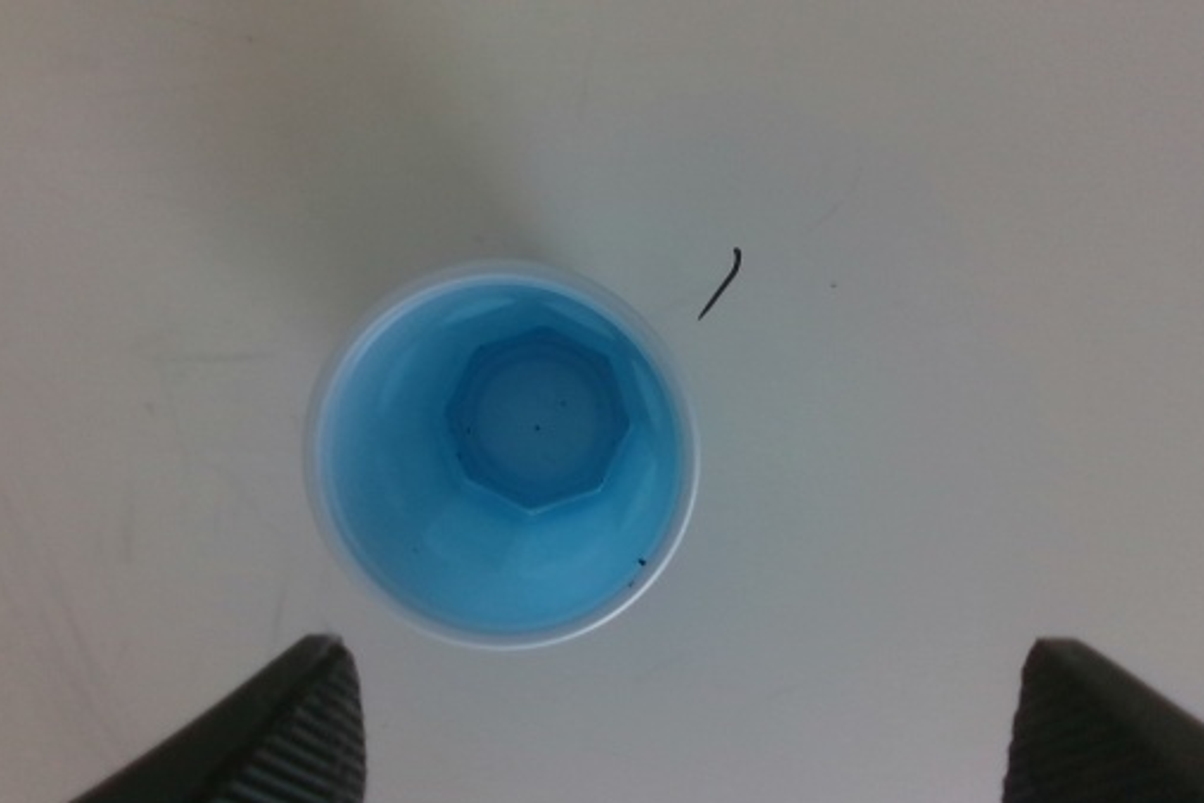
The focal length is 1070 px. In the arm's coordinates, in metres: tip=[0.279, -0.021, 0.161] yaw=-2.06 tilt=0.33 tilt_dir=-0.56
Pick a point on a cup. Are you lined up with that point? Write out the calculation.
Cup: at (504, 452)
Where the gripper would land: (642, 544)
Error right in the picture ~ -0.036 m
Error up in the picture ~ 0.024 m
Picture right, in the arm's axes = (cos(yaw), sin(yaw)) = (cos(-2.06), sin(-2.06)) = (-0.470, -0.883)
Picture up, in the arm's axes = (-sin(yaw), cos(yaw)) = (0.883, -0.470)
Move = error right * picture right + error up * picture up = -0.036 * (-0.470, -0.883) + 0.024 * (0.883, -0.470) = (0.038, 0.021) m
Goal = tip + move = (0.279, -0.021) + (0.038, 0.021) = (0.317, 0.000) m
Distance to move = sqrt(0.038**2 + 0.021**2) = 0.043 m
Lined up (within 0.02 m)? 0.043 >= 0.02, so no
